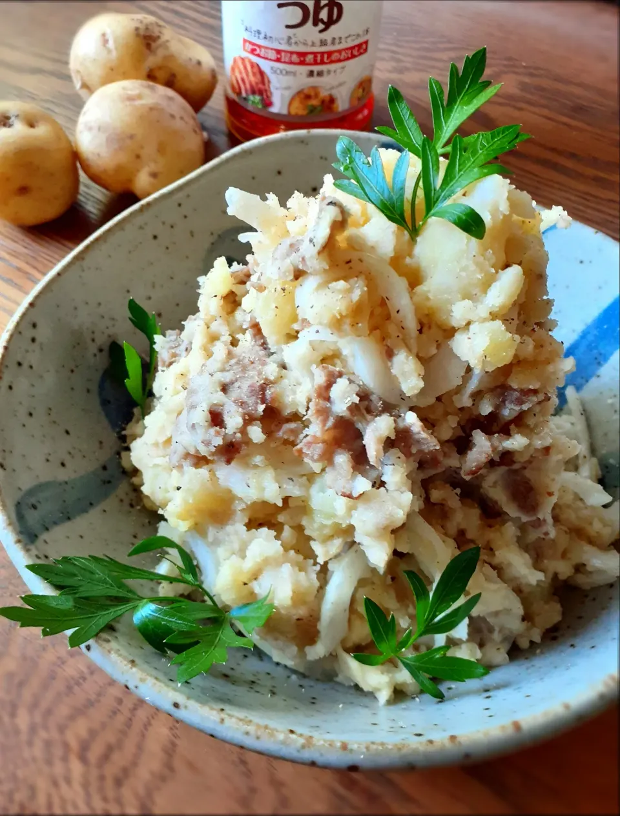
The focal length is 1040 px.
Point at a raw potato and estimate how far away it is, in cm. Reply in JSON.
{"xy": [139, 56], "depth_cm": 48.5}
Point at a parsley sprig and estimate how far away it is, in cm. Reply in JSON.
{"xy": [431, 153], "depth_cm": 28.3}
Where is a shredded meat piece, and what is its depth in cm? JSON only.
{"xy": [224, 403], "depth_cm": 29.8}
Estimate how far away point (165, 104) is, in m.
0.455
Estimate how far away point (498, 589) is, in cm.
30.9
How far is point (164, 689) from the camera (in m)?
0.276
